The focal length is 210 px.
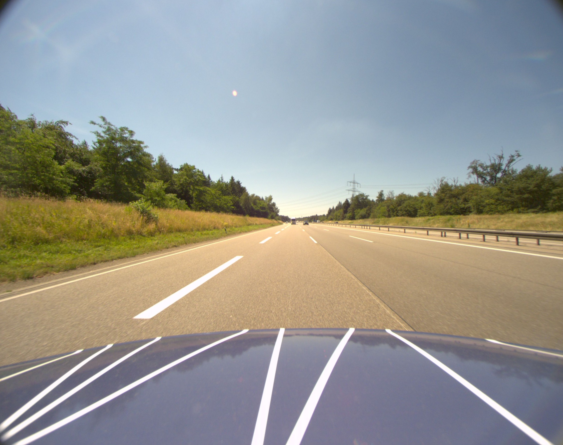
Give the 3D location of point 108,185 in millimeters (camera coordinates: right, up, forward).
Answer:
(-20569, 4342, 24634)

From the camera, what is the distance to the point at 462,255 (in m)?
8.67

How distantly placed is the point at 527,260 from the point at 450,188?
77.1 metres

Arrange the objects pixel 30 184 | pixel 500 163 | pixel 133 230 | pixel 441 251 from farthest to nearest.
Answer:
pixel 500 163, pixel 30 184, pixel 133 230, pixel 441 251

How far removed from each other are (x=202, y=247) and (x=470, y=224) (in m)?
48.7

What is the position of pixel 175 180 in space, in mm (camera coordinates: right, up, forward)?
(-25916, 10046, 50300)

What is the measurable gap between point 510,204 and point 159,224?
244 ft

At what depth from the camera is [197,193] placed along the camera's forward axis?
2238 inches

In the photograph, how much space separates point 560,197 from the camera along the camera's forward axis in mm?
43002

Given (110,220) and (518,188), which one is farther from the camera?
(518,188)

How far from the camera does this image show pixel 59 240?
8.77 metres

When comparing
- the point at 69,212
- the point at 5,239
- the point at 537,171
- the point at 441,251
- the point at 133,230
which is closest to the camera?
the point at 5,239

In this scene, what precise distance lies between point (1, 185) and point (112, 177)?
7.66m

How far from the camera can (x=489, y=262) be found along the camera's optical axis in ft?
24.0

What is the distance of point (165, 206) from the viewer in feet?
108

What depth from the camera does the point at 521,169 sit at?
49358 mm

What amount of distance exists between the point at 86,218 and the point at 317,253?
12.1 m

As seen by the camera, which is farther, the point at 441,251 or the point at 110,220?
the point at 110,220

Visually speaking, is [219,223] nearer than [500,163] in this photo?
Yes

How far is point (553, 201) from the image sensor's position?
43890 mm

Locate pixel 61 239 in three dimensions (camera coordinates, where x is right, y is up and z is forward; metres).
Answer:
(-9.45, -0.71, 8.87)

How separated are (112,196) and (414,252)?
99.7 feet

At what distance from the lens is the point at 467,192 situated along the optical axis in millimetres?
60065
